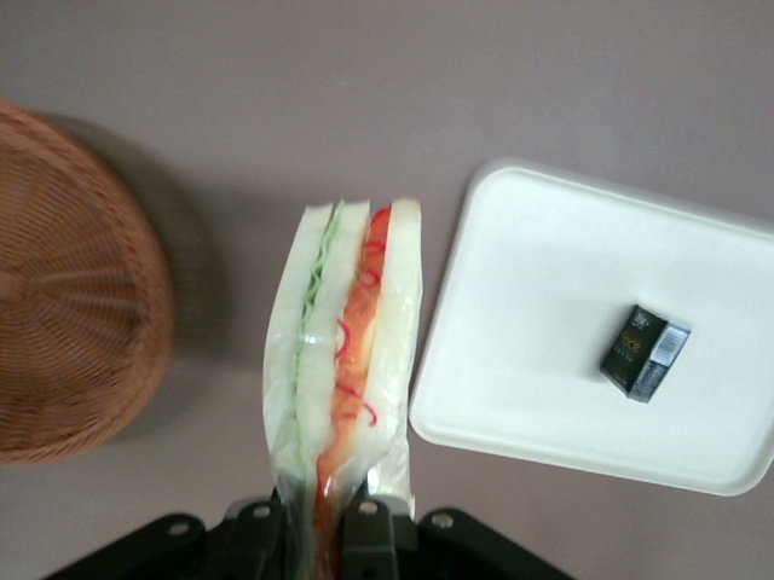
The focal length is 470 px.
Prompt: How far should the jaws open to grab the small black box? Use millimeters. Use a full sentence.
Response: The width of the small black box is 54mm.

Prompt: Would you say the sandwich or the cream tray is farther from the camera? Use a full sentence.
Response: Of the sandwich and the cream tray, the one farther from the camera is the cream tray.

